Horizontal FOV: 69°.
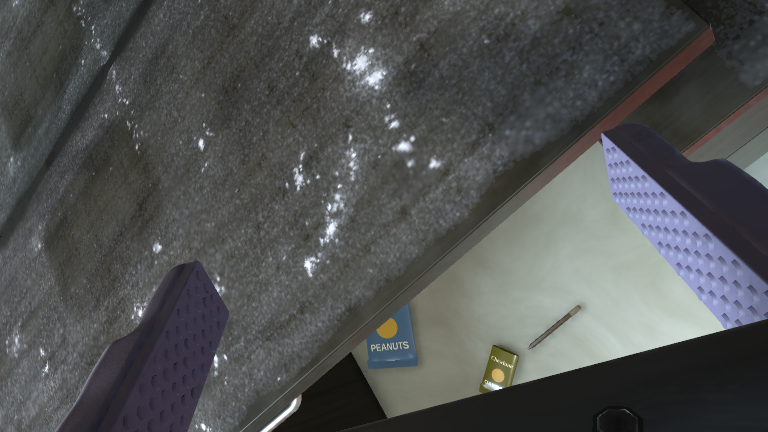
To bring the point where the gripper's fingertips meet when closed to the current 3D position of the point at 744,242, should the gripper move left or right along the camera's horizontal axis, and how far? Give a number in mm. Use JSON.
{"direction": "right", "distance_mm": 53}

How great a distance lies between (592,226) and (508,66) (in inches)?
30.55

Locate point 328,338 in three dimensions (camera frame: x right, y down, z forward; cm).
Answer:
(-3.7, 8.1, 37.3)

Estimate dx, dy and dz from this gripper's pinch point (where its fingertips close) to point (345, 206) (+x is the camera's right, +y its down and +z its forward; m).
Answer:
(-0.030, -0.010, 0.219)

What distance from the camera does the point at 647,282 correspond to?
0.960m

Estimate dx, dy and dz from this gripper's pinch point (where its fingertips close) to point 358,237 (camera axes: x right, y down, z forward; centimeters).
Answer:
(-2.1, 1.0, 21.1)

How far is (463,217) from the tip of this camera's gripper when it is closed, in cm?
17.4

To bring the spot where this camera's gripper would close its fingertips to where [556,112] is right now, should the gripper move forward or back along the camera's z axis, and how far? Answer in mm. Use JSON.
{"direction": "forward", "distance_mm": 142}

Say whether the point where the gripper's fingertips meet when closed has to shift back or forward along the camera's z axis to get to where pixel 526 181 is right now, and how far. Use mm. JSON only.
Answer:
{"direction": "forward", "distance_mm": 149}

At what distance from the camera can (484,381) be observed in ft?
3.635

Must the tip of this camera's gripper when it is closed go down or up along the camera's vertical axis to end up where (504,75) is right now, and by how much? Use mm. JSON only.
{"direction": "up", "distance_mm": 82}

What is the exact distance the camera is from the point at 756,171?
0.881m

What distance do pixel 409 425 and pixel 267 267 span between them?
35.6 centimetres

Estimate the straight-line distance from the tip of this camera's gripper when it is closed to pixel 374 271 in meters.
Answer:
0.205

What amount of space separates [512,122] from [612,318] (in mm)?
791

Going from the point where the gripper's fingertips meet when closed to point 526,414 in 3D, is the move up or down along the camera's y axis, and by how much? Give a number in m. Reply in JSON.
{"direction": "down", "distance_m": 0.018}

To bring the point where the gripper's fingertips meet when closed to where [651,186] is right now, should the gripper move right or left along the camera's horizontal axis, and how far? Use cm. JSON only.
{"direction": "right", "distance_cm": 5.1}

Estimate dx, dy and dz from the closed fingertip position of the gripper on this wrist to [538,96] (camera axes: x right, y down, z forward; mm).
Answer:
(78, -68, 148)

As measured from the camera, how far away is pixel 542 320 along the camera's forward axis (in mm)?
1058

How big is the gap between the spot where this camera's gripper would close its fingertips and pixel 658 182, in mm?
65
